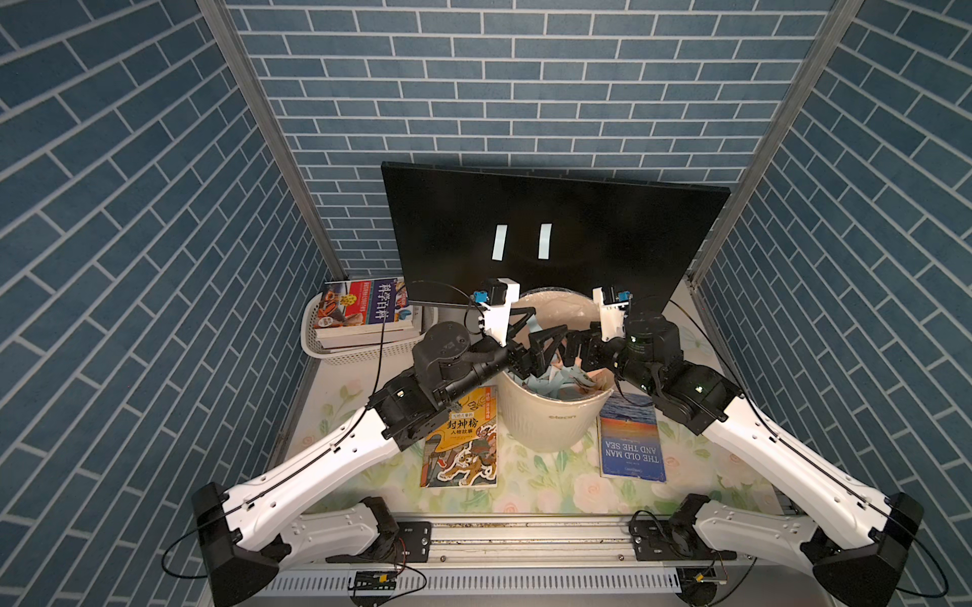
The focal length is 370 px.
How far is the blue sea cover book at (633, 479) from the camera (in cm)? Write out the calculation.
Edge pixels: (600, 476), (666, 482)
Physical size ≈ 15.1 cm
Size in pixels = √((666 - 600)² + (482 - 476)²) = 66 px
Distance = focal length × physical size / size in pixels = 370 × 15.1 / 66 = 84.7 cm
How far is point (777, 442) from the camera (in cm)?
44.8
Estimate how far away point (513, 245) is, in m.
0.741
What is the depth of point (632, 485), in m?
0.823
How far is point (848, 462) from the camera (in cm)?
72.7
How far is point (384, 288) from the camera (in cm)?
104.4
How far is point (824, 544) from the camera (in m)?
0.468
